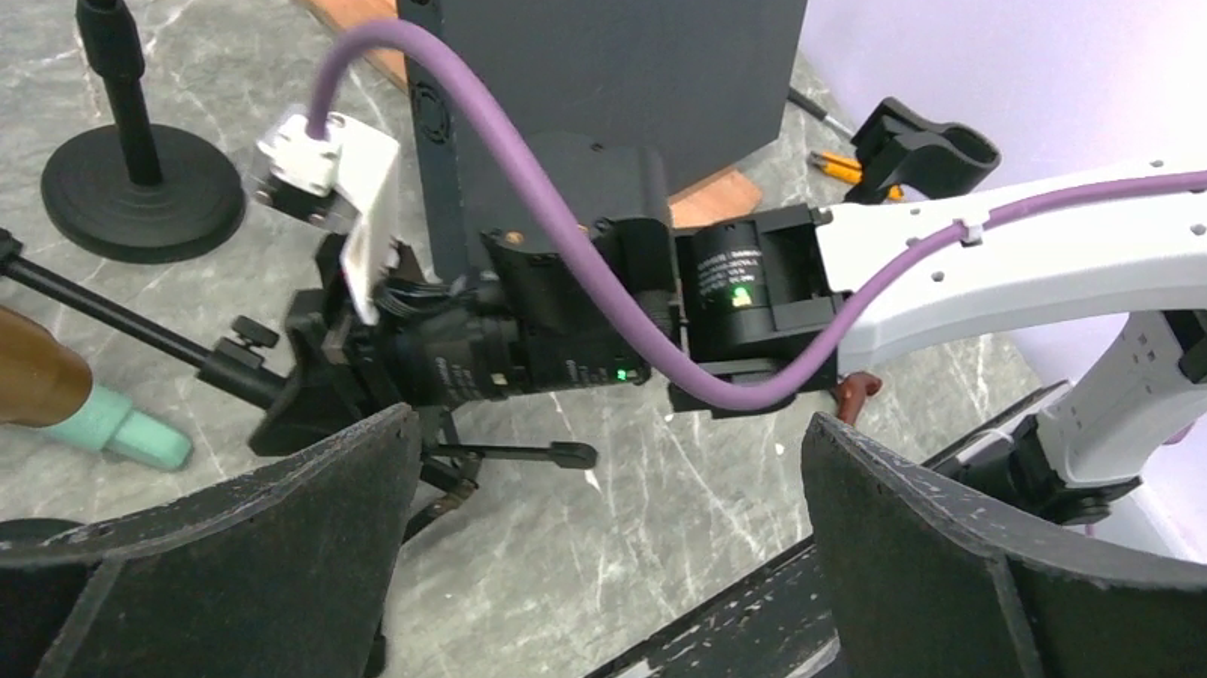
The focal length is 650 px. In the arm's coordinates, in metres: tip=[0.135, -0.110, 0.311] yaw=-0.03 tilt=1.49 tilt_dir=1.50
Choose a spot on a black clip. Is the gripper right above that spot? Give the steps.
Black clip: at (933, 157)
Where the gripper would land: (401, 633)
Error right in the image ≈ 0.257 m
Error up in the image ≈ 0.286 m
Image right, in the arm's axes = (cos(yaw), sin(yaw)) = (cos(-0.03), sin(-0.03)) = (1.000, -0.030)
Image up, in the arm's axes = (-sin(yaw), cos(yaw)) = (0.030, 1.000)
Move = error right × image right + error up × image up = 0.257 × (1.000, -0.030) + 0.286 × (0.030, 1.000) = (0.266, 0.278) m
Goal = tip + move = (0.135, -0.110) + (0.266, 0.278) = (0.401, 0.168) m
Distance to move = √(0.266² + 0.278²) = 0.385 m
Lined up (within 0.02 m)? 0.385 ≥ 0.02, so no
